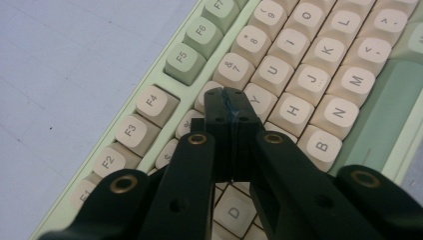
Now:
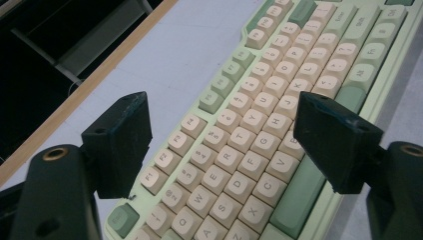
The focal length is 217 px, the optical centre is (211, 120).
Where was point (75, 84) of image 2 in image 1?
out of view
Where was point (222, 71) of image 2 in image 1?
[205, 10]
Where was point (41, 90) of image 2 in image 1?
out of view
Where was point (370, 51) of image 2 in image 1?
out of view
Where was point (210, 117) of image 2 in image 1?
[184, 91]
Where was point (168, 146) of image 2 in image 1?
[115, 140]
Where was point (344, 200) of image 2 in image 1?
hidden
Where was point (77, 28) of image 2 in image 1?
out of view
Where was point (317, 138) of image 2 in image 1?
on the gripper
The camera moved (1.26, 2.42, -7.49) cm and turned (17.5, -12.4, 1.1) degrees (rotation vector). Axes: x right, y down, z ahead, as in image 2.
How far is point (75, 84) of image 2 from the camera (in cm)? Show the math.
Match in image 1: out of view, so can't triangulate
Depth ≈ 145.9 cm
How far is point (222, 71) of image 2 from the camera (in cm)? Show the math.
Match in image 1: (205, 10)
Lens distortion: small
With the camera's turn undone = (205, 10) rotated by (-17.5, 12.4, -1.1) degrees = (250, 83)
Parallax in x = 250 - 222 = 28 px
Pixels from centre = 250 - 211 = 39 px
Depth = (focal length * move right - pixels from centre * move ahead) / parallax = (217 * 1.26 - 39 * (-7.49)) / 28 = (273.42 - (-292.11)) / 28 = 565.53 / 28 = 20.2 cm
